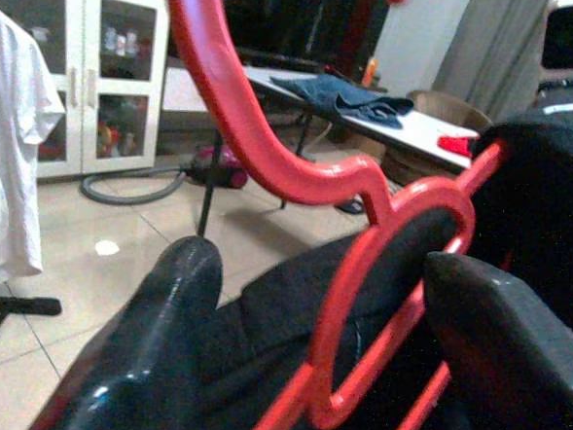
**Camera distance of the surface at 376,96?
(A) 115.9 cm (B) 170.3 cm**
(A) 115.9 cm

**What's the difference between how far the surface at 395,343 is and how far the surface at 157,354 is from the camera?
(A) 8.5 cm (B) 6.0 cm**
(B) 6.0 cm

**From the camera's point of view, is the surface at 262,142 or the surface at 380,104 farther away?
(A) the surface at 262,142 (B) the surface at 380,104**
(B) the surface at 380,104

**Any idea how far the surface at 376,96 is from the surface at 395,343?
(A) 113.4 cm (B) 163.5 cm**
(A) 113.4 cm

**In the actual world, the surface at 157,354 is how far from the surface at 328,350?
(A) 5.5 cm (B) 8.4 cm**
(A) 5.5 cm

**From the camera's point of view, is the surface at 240,77 or the surface at 328,350 farther away?
(A) the surface at 328,350 (B) the surface at 240,77**
(A) the surface at 328,350

**Estimate the real-world distance between the surface at 380,104 and the surface at 240,77.
(A) 115.1 cm (B) 169.3 cm**
(A) 115.1 cm

